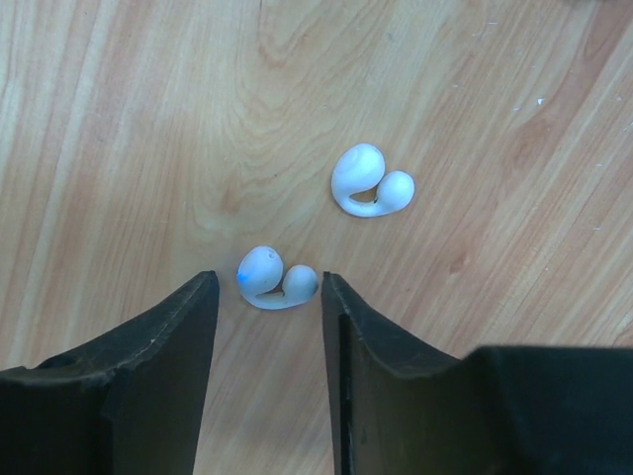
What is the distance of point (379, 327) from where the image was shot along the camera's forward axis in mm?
94

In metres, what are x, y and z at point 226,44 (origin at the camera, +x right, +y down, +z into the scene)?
(-0.027, -0.059, 0.126)

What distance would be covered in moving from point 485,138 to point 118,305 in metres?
0.14

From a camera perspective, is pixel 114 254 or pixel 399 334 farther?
pixel 114 254

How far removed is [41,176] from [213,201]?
5.4 centimetres

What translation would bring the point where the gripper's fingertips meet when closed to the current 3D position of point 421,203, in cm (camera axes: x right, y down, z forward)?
(5.6, -3.0, 0.9)

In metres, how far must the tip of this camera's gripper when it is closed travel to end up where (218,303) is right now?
0.02

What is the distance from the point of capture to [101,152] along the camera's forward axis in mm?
128

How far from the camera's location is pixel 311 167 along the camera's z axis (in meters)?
0.14

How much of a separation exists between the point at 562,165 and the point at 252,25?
0.402 ft

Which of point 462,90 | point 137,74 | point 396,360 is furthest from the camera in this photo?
point 462,90

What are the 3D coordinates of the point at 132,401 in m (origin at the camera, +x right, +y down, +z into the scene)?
(-0.033, 0.030, 0.074)

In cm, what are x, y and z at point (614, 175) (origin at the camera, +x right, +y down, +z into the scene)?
(11.3, -2.4, 17.0)

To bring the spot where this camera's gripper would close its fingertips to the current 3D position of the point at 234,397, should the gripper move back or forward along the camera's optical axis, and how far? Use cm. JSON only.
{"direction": "forward", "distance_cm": 1.9}

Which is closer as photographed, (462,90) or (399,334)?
(399,334)

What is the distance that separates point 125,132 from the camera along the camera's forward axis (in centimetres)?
12.8

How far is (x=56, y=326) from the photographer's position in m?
0.14

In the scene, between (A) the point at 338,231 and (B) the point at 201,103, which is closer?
(B) the point at 201,103

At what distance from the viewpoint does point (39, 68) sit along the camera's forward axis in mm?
117

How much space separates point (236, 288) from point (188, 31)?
86mm

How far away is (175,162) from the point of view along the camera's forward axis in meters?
0.13

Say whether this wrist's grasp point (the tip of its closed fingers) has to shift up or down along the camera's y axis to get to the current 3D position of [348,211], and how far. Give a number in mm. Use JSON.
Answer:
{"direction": "up", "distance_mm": 26}

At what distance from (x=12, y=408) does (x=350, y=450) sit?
0.234ft

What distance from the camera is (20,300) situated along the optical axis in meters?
0.14

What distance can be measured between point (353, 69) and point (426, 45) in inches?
0.99

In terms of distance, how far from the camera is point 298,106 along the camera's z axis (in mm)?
137

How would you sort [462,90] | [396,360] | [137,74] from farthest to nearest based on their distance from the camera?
1. [462,90]
2. [137,74]
3. [396,360]
